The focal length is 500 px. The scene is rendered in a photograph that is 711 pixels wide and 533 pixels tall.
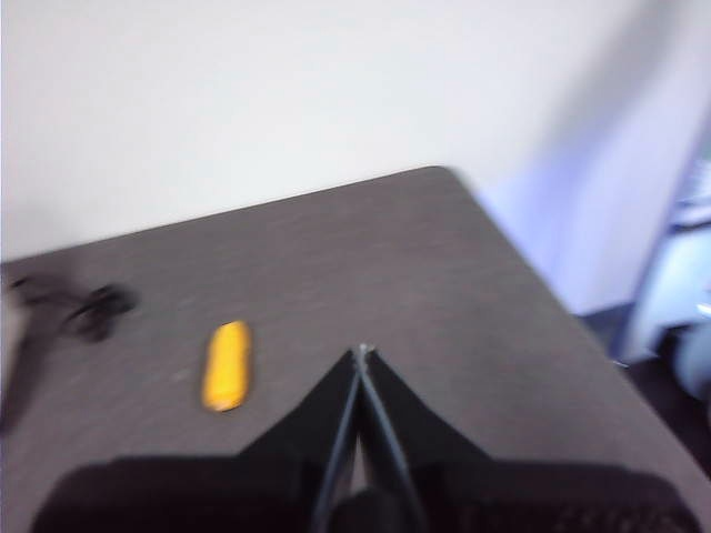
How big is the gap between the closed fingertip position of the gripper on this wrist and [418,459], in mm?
56

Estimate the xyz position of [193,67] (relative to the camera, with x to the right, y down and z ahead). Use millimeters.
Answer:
(-259, -301, 764)

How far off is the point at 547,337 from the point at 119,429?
0.560m

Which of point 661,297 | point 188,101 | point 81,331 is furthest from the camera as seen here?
point 661,297

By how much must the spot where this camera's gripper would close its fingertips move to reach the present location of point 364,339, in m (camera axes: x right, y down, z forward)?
(0.001, 0.078, 0.564)

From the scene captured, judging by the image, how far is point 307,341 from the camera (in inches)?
27.59

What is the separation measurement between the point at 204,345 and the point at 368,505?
2.121ft

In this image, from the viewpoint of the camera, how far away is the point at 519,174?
3.575 feet

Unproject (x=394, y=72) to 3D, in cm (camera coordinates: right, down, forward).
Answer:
(5.2, -32.5, 84.9)

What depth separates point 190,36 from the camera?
0.731 meters

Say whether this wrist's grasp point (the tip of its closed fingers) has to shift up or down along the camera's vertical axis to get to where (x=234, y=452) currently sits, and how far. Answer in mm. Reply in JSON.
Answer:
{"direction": "down", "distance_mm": 192}

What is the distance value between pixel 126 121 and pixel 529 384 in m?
0.713

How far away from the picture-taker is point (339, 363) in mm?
115

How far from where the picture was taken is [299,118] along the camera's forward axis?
869 mm

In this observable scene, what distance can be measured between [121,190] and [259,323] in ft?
1.214

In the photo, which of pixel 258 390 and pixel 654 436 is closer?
pixel 654 436

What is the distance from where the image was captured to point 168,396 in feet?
2.120

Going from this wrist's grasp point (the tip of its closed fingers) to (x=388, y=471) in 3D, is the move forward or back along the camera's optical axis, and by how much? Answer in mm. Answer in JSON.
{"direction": "back", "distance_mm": 45}

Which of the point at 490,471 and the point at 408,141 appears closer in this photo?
the point at 490,471

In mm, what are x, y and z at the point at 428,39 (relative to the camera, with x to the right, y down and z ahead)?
(104, -369, 821)

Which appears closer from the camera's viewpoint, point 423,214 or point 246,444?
point 246,444

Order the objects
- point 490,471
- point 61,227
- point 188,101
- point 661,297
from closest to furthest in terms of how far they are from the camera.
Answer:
1. point 490,471
2. point 188,101
3. point 61,227
4. point 661,297

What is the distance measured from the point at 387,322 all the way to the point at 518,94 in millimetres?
531

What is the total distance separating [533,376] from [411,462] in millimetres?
604

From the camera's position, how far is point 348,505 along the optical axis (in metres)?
0.103

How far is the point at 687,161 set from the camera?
1219mm

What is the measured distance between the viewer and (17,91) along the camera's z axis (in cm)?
71.4
